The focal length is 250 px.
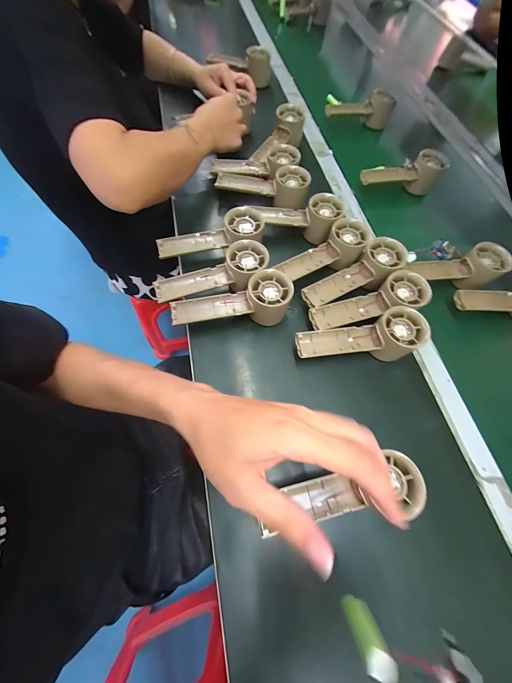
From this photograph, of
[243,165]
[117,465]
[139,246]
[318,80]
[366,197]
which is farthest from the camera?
[318,80]

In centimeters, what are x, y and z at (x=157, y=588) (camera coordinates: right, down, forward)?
(-14.8, 37.2, 36.9)

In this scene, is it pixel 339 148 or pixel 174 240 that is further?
pixel 339 148

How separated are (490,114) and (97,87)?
1.33m

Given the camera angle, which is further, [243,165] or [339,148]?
[339,148]

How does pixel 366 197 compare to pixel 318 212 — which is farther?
pixel 366 197

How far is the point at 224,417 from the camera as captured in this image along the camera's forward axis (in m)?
0.17

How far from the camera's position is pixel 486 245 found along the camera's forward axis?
0.38m

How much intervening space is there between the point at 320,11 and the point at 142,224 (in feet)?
3.44

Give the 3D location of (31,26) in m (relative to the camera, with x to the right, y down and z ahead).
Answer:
(-0.243, -0.340, 0.266)

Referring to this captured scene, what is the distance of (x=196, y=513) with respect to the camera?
1.356ft

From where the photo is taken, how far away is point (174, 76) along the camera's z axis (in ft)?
2.00

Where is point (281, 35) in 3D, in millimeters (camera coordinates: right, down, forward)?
(91, -1092, 878)

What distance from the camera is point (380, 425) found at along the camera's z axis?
312mm

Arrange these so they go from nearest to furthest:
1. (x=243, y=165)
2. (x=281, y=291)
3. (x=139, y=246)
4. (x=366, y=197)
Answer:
(x=281, y=291) < (x=243, y=165) < (x=366, y=197) < (x=139, y=246)

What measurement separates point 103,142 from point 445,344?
1.963ft

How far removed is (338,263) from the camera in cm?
37.7

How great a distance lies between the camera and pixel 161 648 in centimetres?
71.0

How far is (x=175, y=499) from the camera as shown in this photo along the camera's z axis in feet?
1.31

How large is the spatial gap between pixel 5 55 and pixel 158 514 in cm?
67.3

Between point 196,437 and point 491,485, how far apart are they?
35.1 centimetres

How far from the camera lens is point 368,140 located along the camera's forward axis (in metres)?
0.61

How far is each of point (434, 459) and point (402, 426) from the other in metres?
0.05
